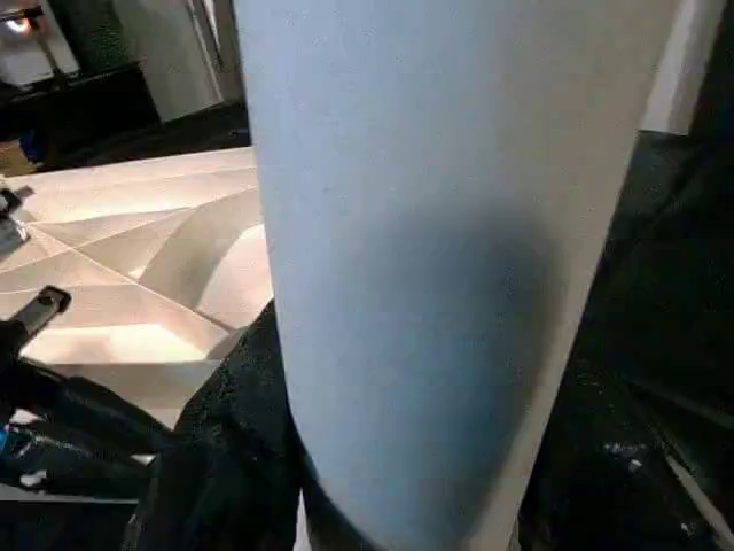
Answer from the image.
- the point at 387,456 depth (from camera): 6.3 centimetres.
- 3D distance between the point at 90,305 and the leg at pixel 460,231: 31.9 centimetres.
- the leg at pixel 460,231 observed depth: 4.6 centimetres.
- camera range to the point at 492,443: 6.3 centimetres.
